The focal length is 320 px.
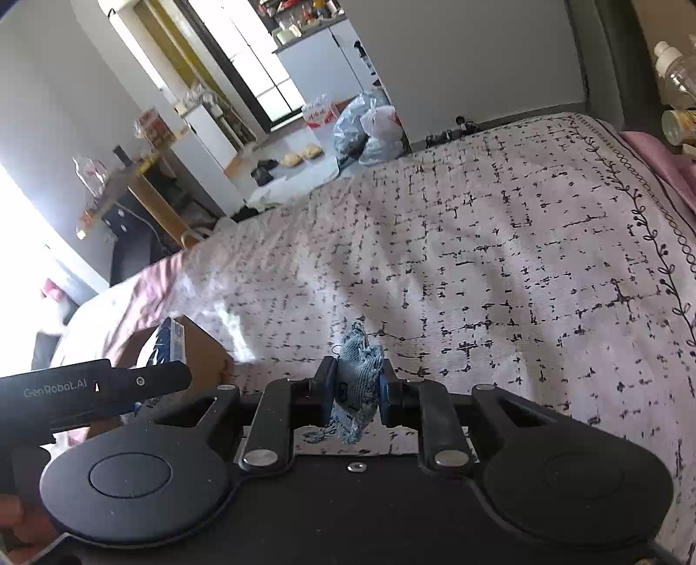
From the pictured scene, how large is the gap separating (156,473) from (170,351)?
0.168 meters

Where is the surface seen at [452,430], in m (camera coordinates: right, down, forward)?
(0.022, 0.033, 0.067)

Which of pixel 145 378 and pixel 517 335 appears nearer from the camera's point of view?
pixel 145 378

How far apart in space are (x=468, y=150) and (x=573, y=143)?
0.528 feet

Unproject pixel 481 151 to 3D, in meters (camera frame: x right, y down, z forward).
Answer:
(0.177, -0.192, 0.412)

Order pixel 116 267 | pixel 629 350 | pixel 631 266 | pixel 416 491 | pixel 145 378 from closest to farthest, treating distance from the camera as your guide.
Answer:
pixel 416 491 → pixel 145 378 → pixel 629 350 → pixel 631 266 → pixel 116 267

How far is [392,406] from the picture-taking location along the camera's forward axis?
92 millimetres

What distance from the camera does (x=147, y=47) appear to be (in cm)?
198.4

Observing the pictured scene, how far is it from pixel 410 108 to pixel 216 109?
2.248 m

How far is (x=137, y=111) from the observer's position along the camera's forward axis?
123.2 cm

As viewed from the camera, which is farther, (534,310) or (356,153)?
(356,153)

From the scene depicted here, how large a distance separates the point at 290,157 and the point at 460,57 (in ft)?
4.385

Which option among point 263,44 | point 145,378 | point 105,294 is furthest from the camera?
point 263,44

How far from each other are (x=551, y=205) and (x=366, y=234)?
0.238 m

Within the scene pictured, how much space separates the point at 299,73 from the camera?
2166 millimetres

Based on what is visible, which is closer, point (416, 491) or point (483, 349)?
point (416, 491)

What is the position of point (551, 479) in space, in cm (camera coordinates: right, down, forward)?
(3.6, 3.5, 4.4)

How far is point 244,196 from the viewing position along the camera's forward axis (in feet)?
6.773

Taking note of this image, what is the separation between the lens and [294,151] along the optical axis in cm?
225.9

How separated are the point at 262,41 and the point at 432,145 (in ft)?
7.700

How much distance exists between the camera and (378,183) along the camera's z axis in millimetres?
502

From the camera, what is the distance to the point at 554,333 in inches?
9.22

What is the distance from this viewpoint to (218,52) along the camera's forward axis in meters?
2.325
